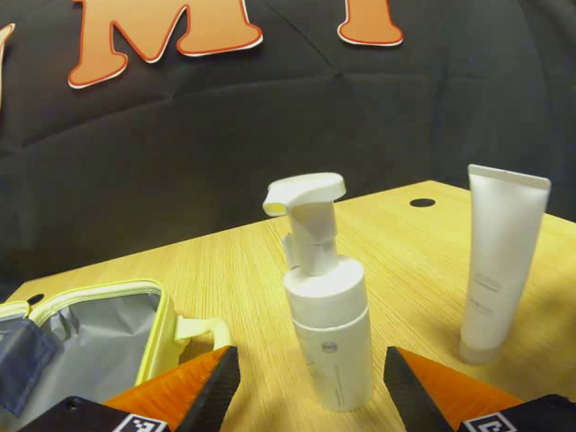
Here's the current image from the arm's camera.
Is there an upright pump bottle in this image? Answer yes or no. yes
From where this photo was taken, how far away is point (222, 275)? 43.2 centimetres
